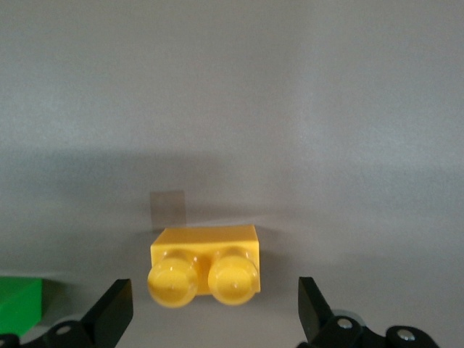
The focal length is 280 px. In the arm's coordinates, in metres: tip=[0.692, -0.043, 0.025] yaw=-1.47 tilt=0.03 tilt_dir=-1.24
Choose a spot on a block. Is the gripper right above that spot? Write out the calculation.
Block: pixel (205, 265)
Spot straight below the gripper: (216, 283)
Gap right in the image ~ -0.007 m
Gap up in the image ~ 0.012 m
Image right, in the arm's axes = (cos(yaw), sin(yaw)) = (cos(-1.47), sin(-1.47)) = (0.101, -0.995)
Image up, in the arm's axes = (-sin(yaw), cos(yaw)) = (0.995, 0.101)
Move = gap right * image right + gap up * image up = -0.007 * (0.101, -0.995) + 0.012 * (0.995, 0.101) = (0.011, 0.008) m
Goal = tip + move = (0.692, -0.043) + (0.011, 0.008) = (0.703, -0.035) m
Distance to move = sqrt(0.011**2 + 0.008**2) = 0.014 m
Lined up (within 0.02 m)? 0.014 < 0.02, so yes
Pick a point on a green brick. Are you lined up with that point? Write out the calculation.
Green brick: pixel (20, 304)
Spot straight below the gripper: (216, 283)
Gap right in the image ~ -0.126 m
Gap up in the image ~ -0.017 m
Image right, in the arm's axes = (cos(yaw), sin(yaw)) = (cos(-1.47), sin(-1.47)) = (0.101, -0.995)
Image up, in the arm's axes = (-sin(yaw), cos(yaw)) = (0.995, 0.101)
Move = gap right * image right + gap up * image up = -0.126 * (0.101, -0.995) + (-0.017) * (0.995, 0.101) = (-0.030, 0.124) m
Goal = tip + move = (0.692, -0.043) + (-0.030, 0.124) = (0.662, 0.081) m
Distance to move = sqrt((-0.030)**2 + 0.124**2) = 0.128 m
Lined up (within 0.02 m)? 0.128 >= 0.02, so no
